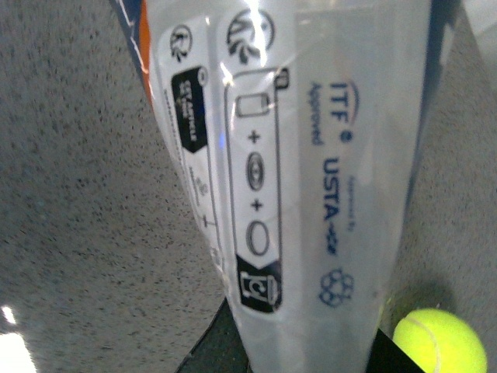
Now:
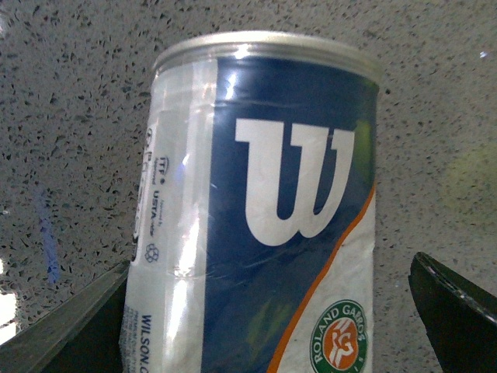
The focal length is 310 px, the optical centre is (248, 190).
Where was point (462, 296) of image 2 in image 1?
on the gripper
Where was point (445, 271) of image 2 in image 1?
on the gripper
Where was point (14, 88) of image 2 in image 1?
out of view
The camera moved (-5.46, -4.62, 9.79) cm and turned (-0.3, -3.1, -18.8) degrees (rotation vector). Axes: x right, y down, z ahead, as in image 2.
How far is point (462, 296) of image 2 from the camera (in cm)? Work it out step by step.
Same point in image 1: it moves with the camera, so can't triangulate
Depth by eye ≈ 7.6 cm
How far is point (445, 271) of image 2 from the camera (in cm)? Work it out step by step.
Same point in image 1: it moves with the camera, so can't triangulate
Depth by eye ≈ 8.6 cm
